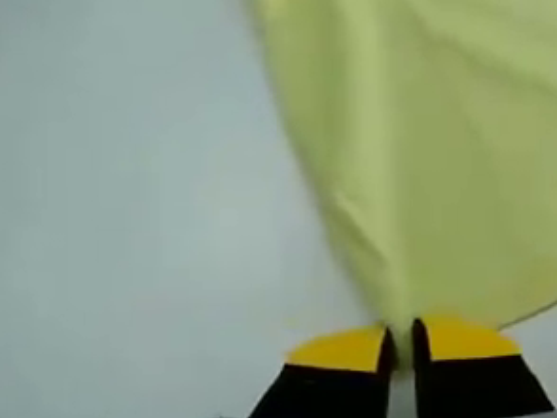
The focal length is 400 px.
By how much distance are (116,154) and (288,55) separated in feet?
0.28

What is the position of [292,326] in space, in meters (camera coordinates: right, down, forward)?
(0.003, 0.040, 0.135)

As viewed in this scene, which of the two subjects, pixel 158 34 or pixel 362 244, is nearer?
pixel 362 244

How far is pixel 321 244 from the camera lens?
14.0 cm

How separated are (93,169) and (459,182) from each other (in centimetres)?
15.2

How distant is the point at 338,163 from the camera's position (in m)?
0.14

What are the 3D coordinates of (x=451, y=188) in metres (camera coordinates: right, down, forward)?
(0.061, -0.007, 0.133)

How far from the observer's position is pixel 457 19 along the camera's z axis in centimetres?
14.9

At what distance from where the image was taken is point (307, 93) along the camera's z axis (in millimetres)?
153

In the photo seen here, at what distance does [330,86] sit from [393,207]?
0.05m

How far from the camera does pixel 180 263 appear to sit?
0.15 m

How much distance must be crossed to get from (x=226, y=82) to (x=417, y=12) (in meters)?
0.09

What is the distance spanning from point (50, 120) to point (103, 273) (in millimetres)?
86

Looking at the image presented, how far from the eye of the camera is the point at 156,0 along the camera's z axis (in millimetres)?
189

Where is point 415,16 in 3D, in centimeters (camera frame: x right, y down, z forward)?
(5.7, -8.4, 15.3)

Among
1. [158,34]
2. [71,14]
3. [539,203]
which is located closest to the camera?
[539,203]

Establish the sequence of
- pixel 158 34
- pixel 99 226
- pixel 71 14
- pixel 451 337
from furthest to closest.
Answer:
pixel 71 14 > pixel 158 34 > pixel 99 226 > pixel 451 337

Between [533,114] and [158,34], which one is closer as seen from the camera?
[533,114]

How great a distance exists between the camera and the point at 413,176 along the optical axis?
0.14m

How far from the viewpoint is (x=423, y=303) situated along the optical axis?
126 millimetres

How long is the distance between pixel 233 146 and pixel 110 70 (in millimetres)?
83

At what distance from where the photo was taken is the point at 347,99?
0.15 meters

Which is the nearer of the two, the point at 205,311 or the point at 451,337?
the point at 451,337
